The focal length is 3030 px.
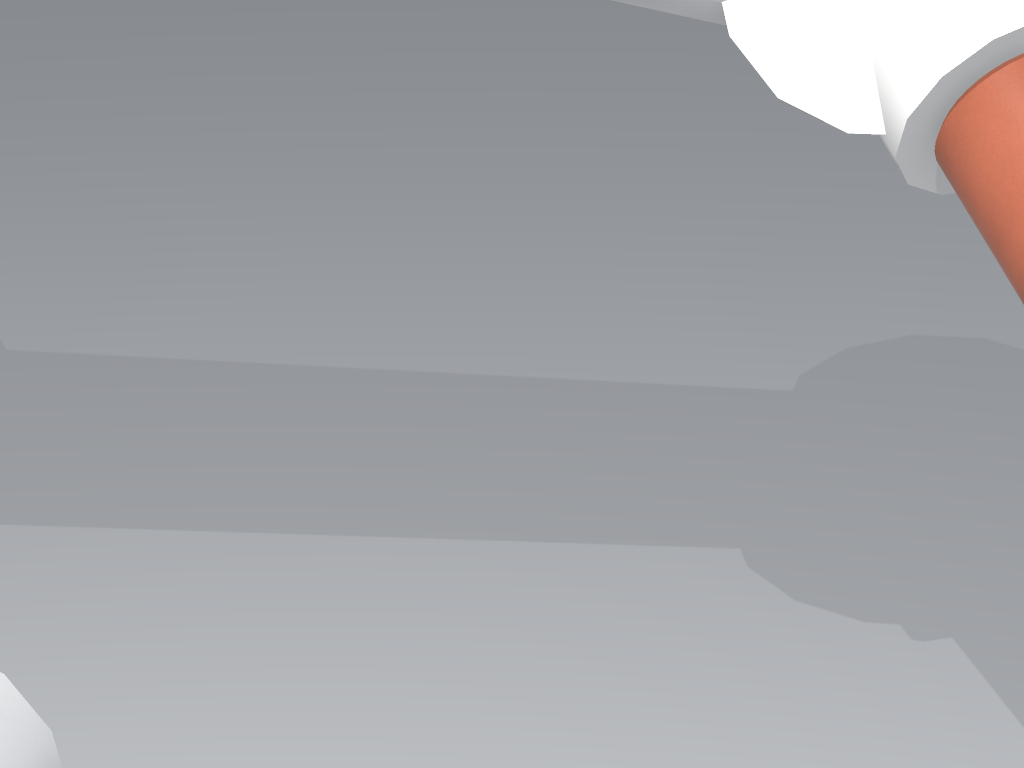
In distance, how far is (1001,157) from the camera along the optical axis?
841mm

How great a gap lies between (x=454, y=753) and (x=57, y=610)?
0.812 ft

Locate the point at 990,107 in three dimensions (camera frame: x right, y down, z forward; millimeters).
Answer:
(133, -77, 845)

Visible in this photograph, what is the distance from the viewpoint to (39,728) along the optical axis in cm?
92.4

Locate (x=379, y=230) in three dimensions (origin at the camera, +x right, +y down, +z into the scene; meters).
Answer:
(-0.090, -0.105, 2.069)

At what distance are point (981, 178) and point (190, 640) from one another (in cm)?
61.3

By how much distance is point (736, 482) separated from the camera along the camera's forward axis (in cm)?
156.6

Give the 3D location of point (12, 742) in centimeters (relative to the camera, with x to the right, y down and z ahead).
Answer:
(-15.0, 10.7, 90.8)

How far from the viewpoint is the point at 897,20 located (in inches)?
33.77

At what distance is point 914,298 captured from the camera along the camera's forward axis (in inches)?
74.63

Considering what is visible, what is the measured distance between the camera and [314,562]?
1460 millimetres

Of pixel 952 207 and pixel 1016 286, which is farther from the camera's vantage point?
pixel 952 207

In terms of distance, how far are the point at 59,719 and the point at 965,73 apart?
0.586 meters

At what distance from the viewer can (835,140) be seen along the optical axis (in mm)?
2321

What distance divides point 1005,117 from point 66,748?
0.569m

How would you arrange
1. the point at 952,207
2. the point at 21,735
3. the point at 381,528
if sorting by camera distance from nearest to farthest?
the point at 21,735, the point at 381,528, the point at 952,207

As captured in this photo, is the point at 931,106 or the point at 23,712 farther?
the point at 23,712

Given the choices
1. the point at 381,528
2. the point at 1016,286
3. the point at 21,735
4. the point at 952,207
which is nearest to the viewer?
the point at 1016,286

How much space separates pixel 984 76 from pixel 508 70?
1750mm

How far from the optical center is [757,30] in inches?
34.25

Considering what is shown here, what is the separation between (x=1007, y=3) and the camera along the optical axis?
0.844 metres

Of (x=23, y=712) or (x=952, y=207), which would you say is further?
(x=952, y=207)
